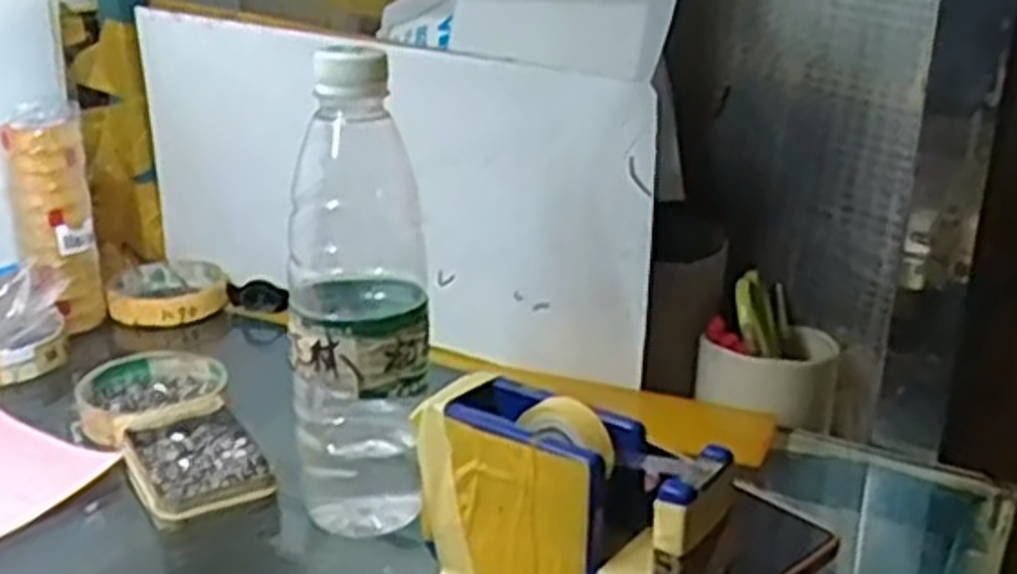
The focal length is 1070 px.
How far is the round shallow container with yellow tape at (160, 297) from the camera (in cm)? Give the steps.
Opposite edges: (106, 293), (227, 293)
Real span ≈ 9.2 cm
Apparent span = 227 - 106 = 121 px
Depth = focal length * real span / apparent span = 1070 * 9.2 / 121 = 81.4 cm
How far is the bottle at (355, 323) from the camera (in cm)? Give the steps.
Opposite edges: (359, 46), (355, 539)
Real span ≈ 23.2 cm
Apparent span = sqrt((359 - 355)^2 + (539 - 46)^2) = 493 px
Depth = focal length * real span / apparent span = 1070 * 23.2 / 493 = 50.4 cm
